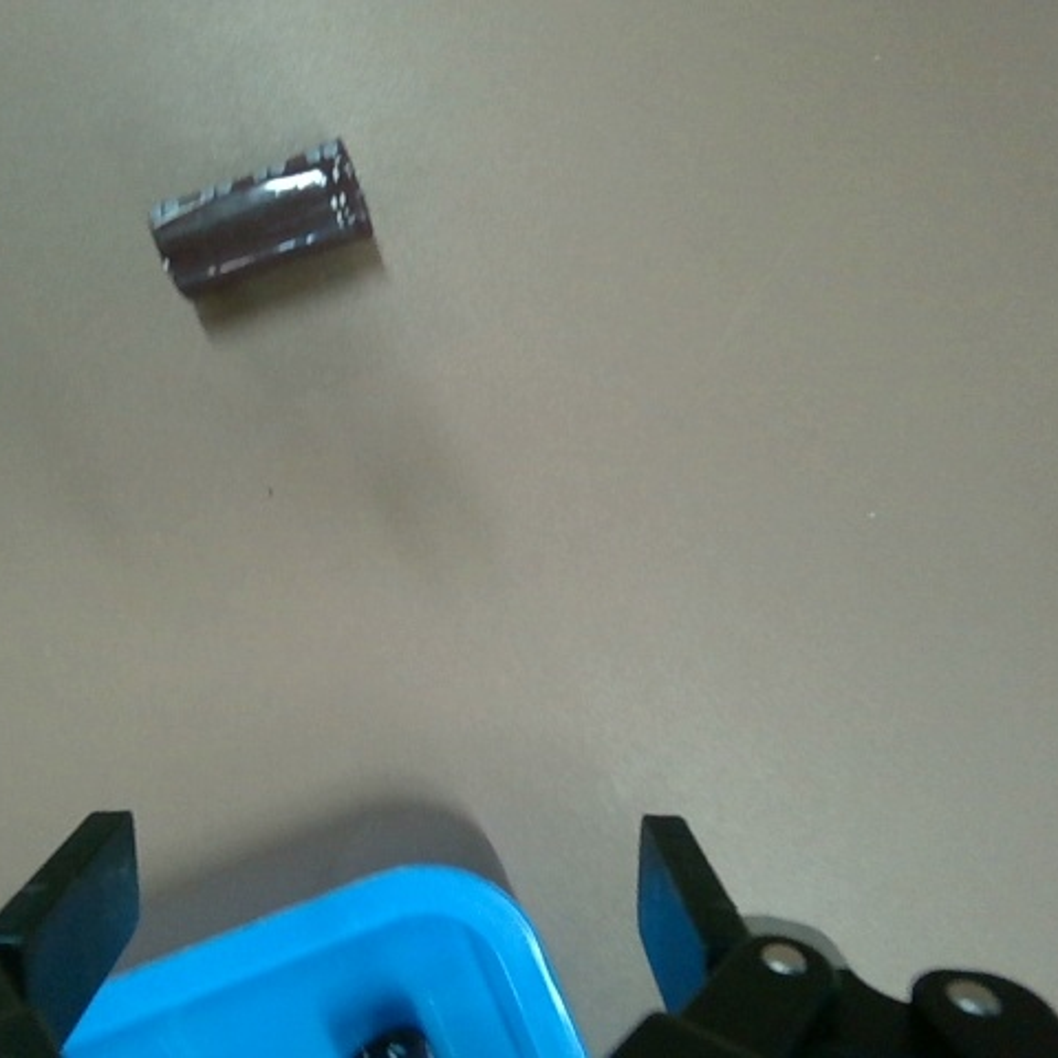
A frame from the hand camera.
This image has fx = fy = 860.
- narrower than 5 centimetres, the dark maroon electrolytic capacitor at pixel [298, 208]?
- yes
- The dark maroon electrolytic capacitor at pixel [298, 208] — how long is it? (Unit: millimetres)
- approximately 60 millimetres
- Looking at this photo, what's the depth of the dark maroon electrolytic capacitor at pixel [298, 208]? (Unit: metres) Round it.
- approximately 0.24 metres
